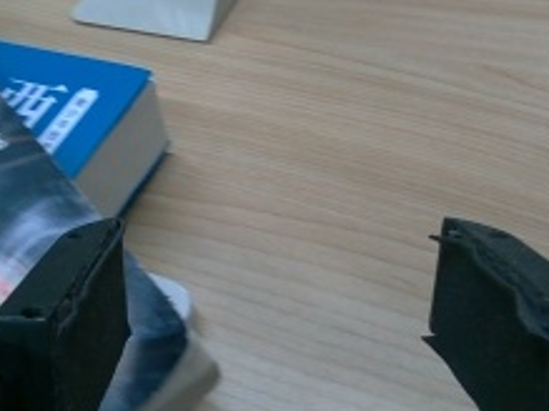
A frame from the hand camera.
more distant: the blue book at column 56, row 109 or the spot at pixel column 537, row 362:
the blue book at column 56, row 109
